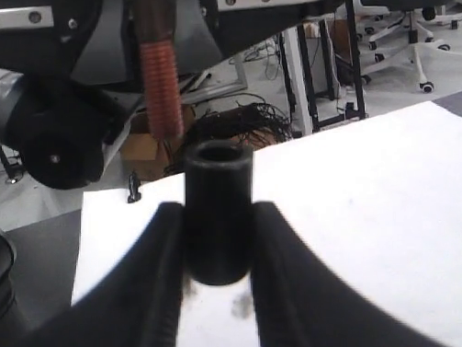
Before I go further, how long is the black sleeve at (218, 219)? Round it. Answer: 0.04 meters
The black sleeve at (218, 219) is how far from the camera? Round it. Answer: 0.11 meters
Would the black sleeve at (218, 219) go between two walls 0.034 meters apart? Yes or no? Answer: Yes
